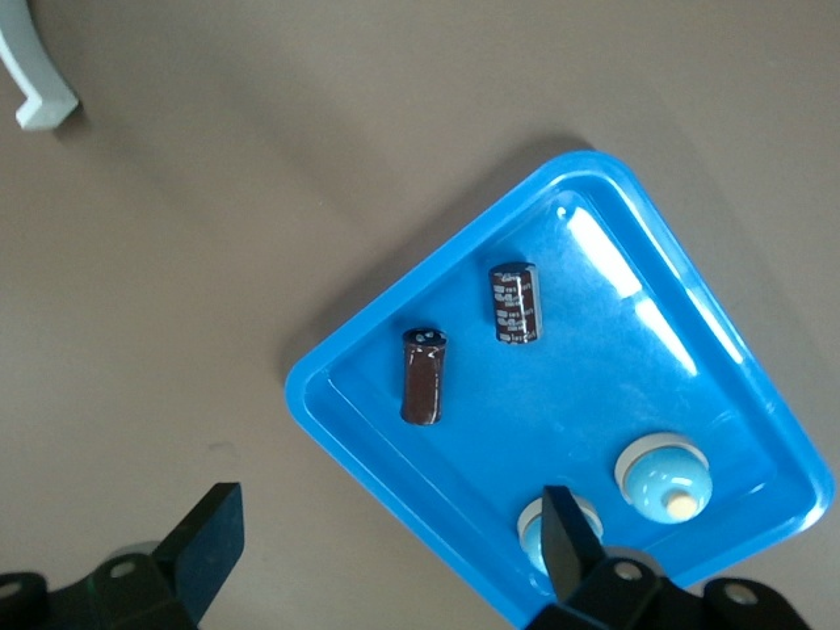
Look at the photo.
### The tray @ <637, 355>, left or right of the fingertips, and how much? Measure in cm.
15.5 cm to the right

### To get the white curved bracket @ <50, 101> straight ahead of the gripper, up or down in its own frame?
up

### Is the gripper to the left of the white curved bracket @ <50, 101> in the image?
no

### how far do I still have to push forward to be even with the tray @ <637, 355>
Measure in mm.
approx. 185 mm

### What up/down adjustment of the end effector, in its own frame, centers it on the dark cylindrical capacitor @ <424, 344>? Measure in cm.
3.3 cm up

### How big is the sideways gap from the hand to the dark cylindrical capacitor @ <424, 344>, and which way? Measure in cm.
1.0 cm to the right

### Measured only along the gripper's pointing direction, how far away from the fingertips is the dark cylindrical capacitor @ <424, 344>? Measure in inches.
approx. 6.3 in

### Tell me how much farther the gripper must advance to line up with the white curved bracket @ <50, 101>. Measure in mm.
approx. 133 mm

